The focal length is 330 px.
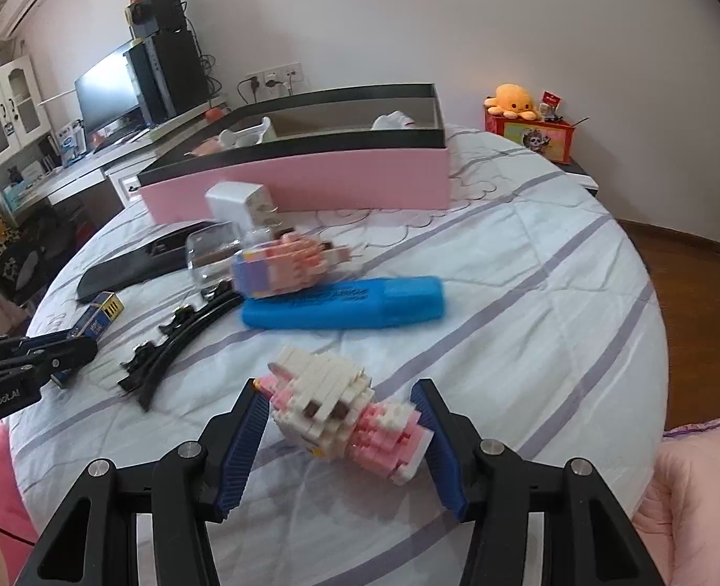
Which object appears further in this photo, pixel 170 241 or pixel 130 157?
pixel 130 157

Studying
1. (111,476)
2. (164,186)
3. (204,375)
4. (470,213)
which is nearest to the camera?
(111,476)

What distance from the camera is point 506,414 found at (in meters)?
0.11

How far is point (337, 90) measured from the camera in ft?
1.21

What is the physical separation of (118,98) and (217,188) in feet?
5.04

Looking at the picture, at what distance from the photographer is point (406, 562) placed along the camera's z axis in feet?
0.24

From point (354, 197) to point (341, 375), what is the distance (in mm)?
165

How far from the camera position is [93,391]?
13.4 cm

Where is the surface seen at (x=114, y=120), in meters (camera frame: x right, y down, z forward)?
(-1.179, -0.871, 1.086)

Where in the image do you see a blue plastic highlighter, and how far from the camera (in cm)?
(344, 301), 14.8 cm

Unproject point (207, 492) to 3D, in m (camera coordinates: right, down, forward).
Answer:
(-0.034, 0.045, 0.058)

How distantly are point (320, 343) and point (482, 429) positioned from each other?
0.264ft

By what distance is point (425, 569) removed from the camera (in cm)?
7.1

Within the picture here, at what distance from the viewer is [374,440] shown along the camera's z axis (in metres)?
0.08

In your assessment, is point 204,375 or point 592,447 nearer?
point 592,447

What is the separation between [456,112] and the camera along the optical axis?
1.13m

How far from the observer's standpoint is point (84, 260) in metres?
0.25
